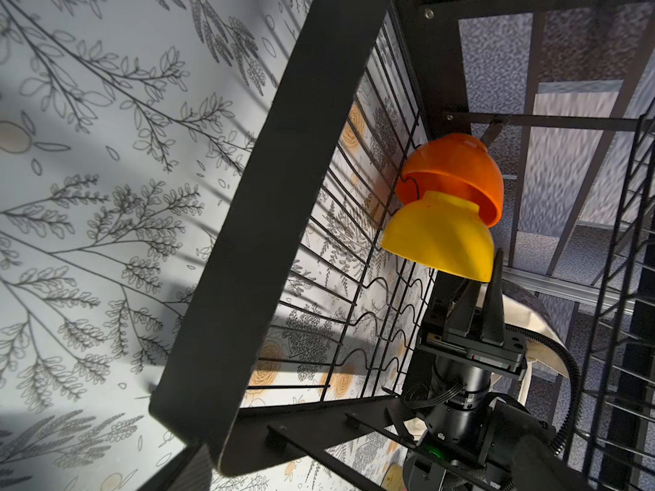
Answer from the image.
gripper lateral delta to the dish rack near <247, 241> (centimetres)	left: 5.0
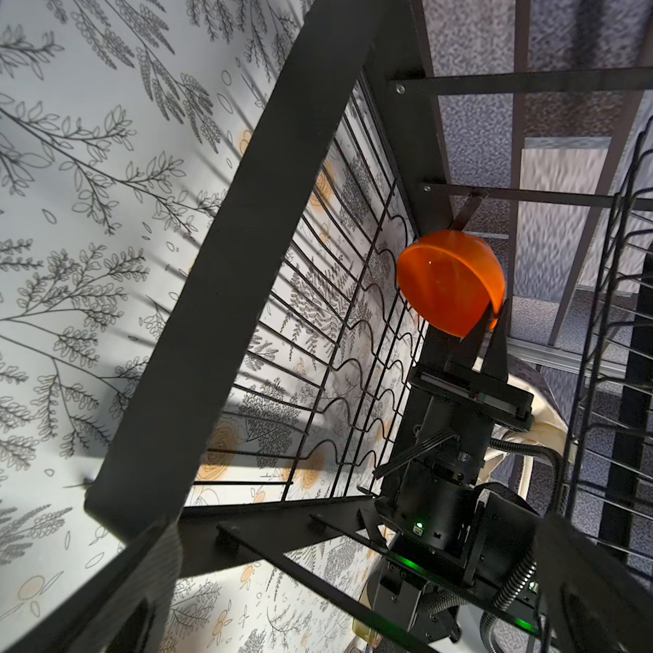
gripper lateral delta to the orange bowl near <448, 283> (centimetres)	right: 9.3
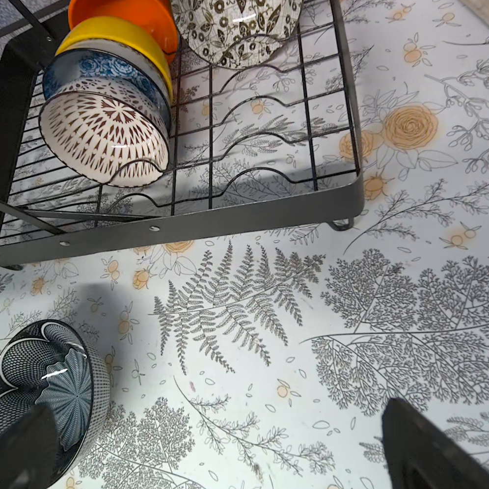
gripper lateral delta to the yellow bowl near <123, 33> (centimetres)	left: 8.4
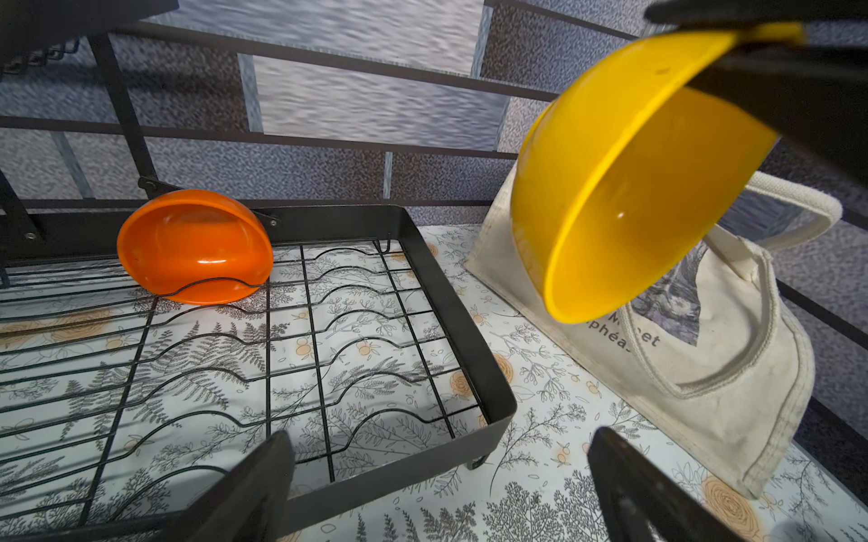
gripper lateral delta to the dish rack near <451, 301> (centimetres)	right: 1.3
